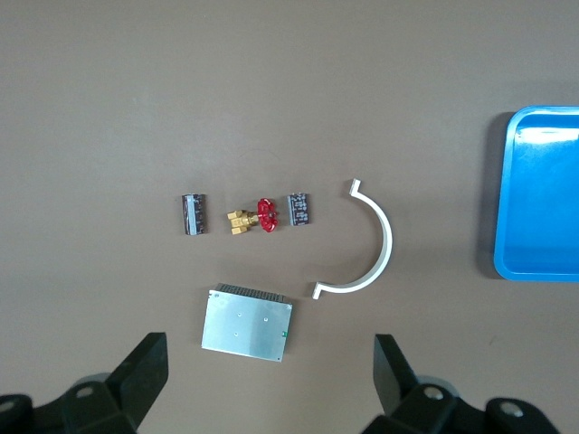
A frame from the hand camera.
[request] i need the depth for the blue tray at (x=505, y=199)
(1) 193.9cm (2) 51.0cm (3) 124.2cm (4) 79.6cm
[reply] 2
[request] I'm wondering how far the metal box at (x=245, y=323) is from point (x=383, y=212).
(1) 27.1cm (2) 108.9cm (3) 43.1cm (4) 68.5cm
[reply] 1
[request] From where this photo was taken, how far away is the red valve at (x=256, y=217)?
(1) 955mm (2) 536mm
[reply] 2
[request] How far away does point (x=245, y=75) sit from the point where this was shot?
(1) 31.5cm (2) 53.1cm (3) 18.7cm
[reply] 2
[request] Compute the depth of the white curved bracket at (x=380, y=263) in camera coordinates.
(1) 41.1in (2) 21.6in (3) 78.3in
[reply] 2
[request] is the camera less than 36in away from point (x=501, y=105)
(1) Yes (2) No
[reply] 1
